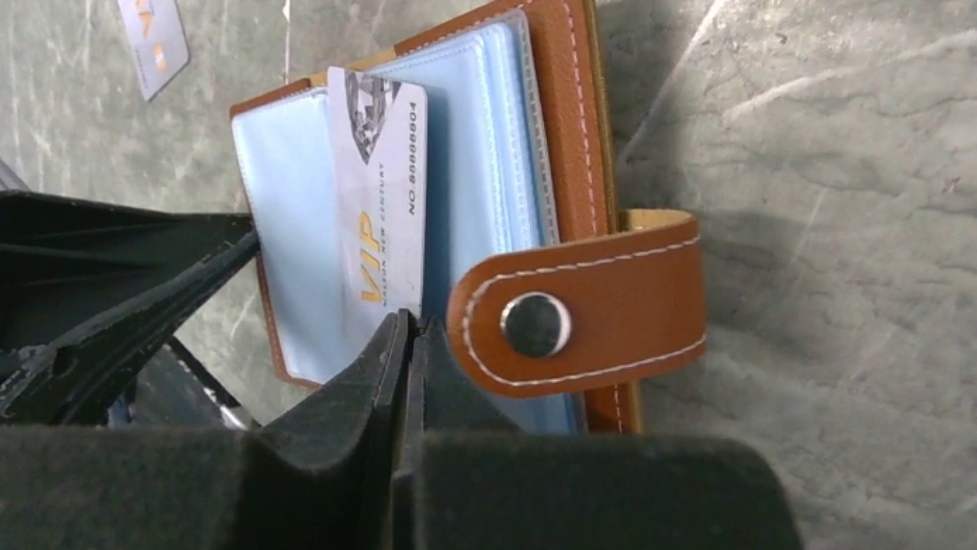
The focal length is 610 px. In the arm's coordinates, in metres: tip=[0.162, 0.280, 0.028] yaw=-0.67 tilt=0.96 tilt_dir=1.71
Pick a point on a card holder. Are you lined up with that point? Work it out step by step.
Card holder: pixel (615, 275)
Spot straight below the gripper: (465, 309)
Error right in the image ≈ 0.060 m
Error up in the image ≈ 0.030 m
Image right, in the arm's axes = (cos(yaw), sin(yaw)) = (cos(-0.67), sin(-0.67)) = (0.784, -0.621)
Image up, in the arm's axes = (-sin(yaw), cos(yaw)) = (0.621, 0.784)
Move = error right * image right + error up * image up = 0.060 * (0.784, -0.621) + 0.030 * (0.621, 0.784) = (0.066, -0.014) m
Target = tip + move = (0.162, 0.280) + (0.066, -0.014) = (0.228, 0.266) m
Distance to move = sqrt(0.066^2 + (-0.014)^2) = 0.067 m
Lined up (within 0.02 m)? 0.067 >= 0.02, so no
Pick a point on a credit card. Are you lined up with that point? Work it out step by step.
Credit card: pixel (376, 104)
Spot straight below the gripper: (465, 309)
Error right in the image ≈ -0.007 m
Error up in the image ≈ 0.053 m
Image right, in the arm's axes = (cos(yaw), sin(yaw)) = (cos(-0.67), sin(-0.67)) = (0.784, -0.621)
Image up, in the arm's axes = (-sin(yaw), cos(yaw)) = (0.621, 0.784)
Move = error right * image right + error up * image up = -0.007 * (0.784, -0.621) + 0.053 * (0.621, 0.784) = (0.027, 0.046) m
Target = tip + move = (0.162, 0.280) + (0.027, 0.046) = (0.189, 0.326) m
Distance to move = sqrt(0.027^2 + 0.046^2) = 0.053 m
Lined up (within 0.02 m)? 0.053 >= 0.02, so no
